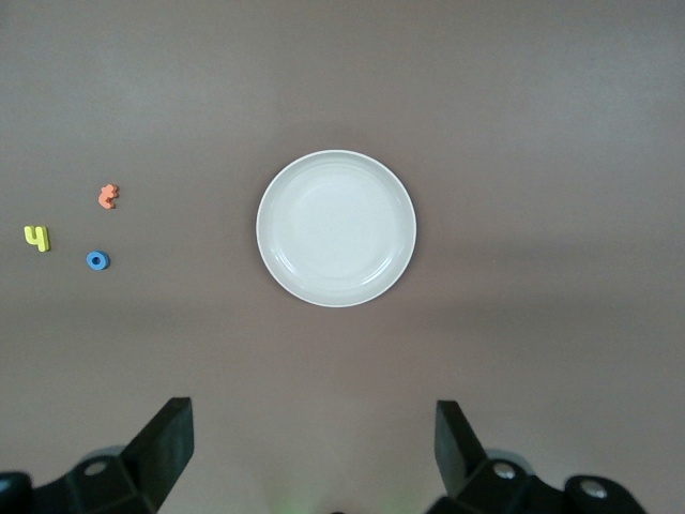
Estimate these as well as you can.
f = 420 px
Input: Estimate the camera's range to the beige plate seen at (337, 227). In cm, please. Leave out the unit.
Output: 53.6
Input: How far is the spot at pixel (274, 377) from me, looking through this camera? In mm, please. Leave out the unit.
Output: 594
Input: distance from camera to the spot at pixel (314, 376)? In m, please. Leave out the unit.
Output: 0.593
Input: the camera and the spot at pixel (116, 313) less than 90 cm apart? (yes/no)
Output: yes
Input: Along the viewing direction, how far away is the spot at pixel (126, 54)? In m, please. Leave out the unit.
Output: 0.488
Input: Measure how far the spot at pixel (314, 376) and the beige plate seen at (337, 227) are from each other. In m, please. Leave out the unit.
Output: 0.219
